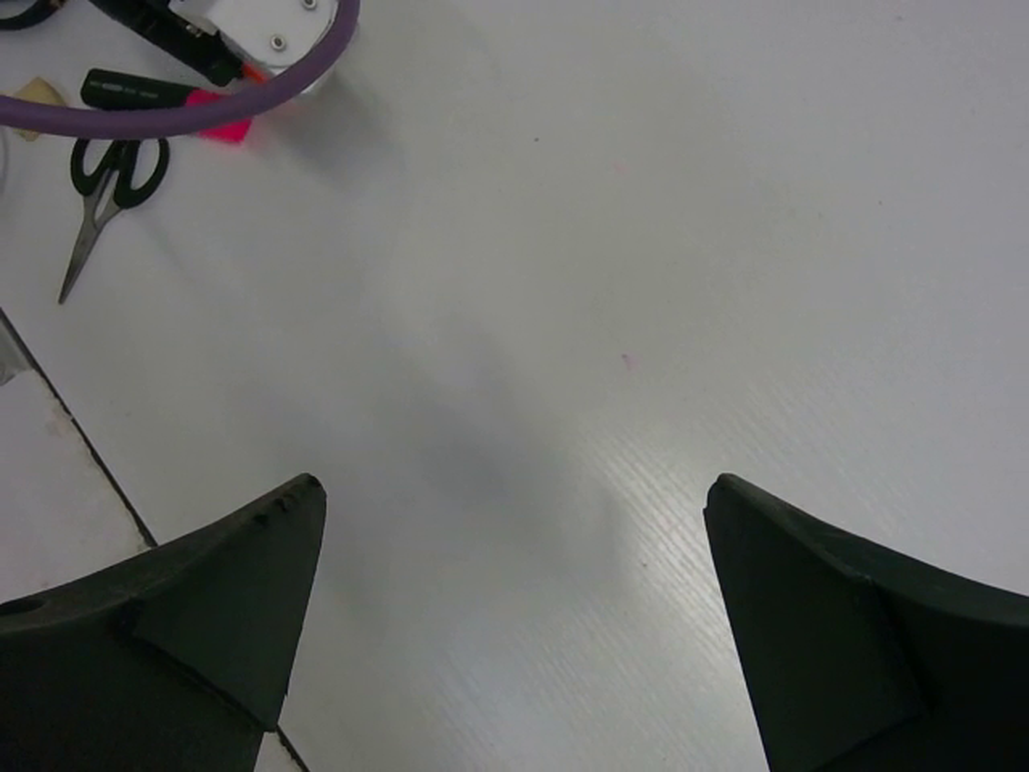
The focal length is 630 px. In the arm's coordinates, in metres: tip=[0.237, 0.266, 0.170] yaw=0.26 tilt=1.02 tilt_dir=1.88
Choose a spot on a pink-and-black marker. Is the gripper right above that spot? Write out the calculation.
Pink-and-black marker: pixel (108, 89)
Going straight down, the gripper lands at: (546, 498)
Error right in the picture ≈ -0.253 m
Error up in the picture ≈ 0.242 m
Picture right, in the arm's axes = (cos(yaw), sin(yaw)) = (cos(0.26), sin(0.26)) = (0.966, 0.257)
Picture up, in the arm's axes = (-sin(yaw), cos(yaw)) = (-0.257, 0.966)
Move = error right × picture right + error up × picture up = -0.253 × (0.966, 0.257) + 0.242 × (-0.257, 0.966) = (-0.307, 0.169) m
New position = tip + move = (0.237, 0.266) + (-0.307, 0.169) = (-0.070, 0.435) m
Length of the move = √((-0.307)² + 0.169²) = 0.350 m
Lined up (within 0.02 m)? 0.350 ≥ 0.02, so no
